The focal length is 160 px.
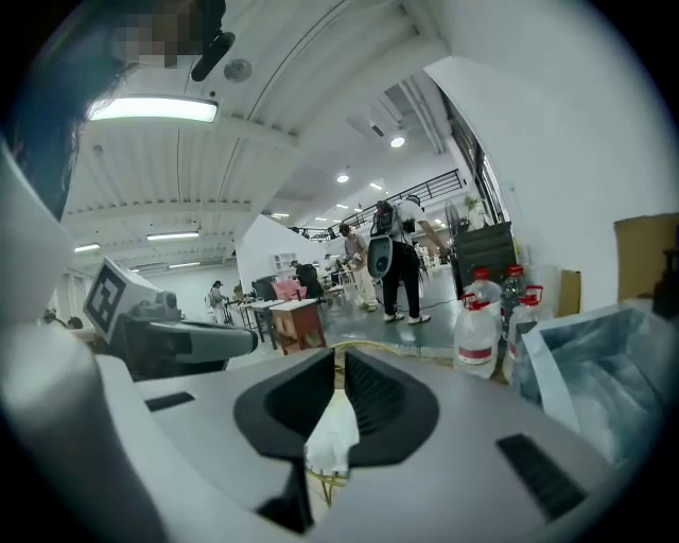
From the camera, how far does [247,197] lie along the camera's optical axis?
282.9 cm

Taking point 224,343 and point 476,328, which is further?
point 476,328

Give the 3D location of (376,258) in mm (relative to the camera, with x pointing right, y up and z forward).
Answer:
(403, 107, 1673)

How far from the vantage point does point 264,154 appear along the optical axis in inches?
73.74

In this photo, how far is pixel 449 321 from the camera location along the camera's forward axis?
57.38 inches

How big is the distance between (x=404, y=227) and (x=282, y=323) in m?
1.89

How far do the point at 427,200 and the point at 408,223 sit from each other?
5.49 m

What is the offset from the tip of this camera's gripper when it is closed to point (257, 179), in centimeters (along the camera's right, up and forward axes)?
(-139.0, 158.4, 228.2)

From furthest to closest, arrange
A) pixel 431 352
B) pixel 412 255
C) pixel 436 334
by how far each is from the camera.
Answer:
pixel 412 255 → pixel 436 334 → pixel 431 352

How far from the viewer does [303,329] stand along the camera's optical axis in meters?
1.88

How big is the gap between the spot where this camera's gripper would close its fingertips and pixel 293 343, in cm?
218.6

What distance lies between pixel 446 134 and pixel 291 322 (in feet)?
23.01

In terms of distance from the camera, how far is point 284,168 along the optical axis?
2.06 metres

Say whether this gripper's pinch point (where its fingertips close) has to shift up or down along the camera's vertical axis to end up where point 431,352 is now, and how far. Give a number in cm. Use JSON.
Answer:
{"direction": "down", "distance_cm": 63.6}

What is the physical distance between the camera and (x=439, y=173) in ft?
16.41

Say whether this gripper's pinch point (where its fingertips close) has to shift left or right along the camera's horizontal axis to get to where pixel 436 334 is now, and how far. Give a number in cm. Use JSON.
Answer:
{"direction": "right", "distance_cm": 93.1}

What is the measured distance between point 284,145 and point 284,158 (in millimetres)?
314

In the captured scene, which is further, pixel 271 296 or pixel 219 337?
pixel 271 296

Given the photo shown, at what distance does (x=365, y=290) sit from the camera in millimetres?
2816

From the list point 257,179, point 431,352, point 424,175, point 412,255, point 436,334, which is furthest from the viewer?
point 424,175

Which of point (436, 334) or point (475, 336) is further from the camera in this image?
point (436, 334)

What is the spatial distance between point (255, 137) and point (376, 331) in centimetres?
264.4

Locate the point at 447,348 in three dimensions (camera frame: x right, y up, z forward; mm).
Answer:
(852, -628, 1035)

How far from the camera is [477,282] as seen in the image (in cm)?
95.1

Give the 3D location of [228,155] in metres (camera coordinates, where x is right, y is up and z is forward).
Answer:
(-1.492, 1.540, 1.657)

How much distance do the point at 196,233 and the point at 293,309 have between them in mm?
3085

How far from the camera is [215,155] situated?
1560 millimetres
